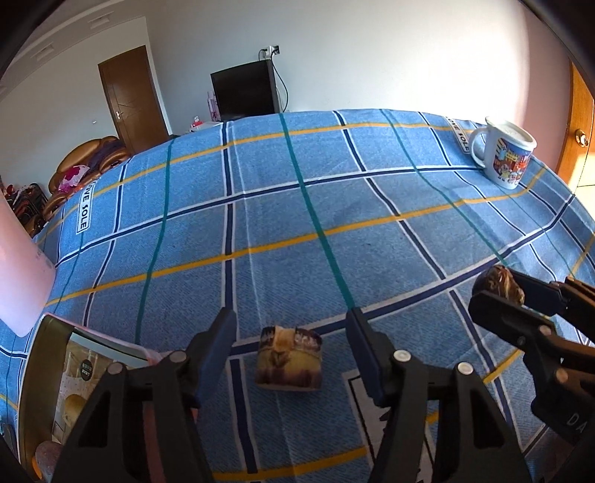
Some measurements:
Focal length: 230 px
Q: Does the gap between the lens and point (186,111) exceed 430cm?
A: no
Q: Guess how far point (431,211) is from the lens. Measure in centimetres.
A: 19.6
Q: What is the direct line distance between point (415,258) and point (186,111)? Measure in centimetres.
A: 347.8
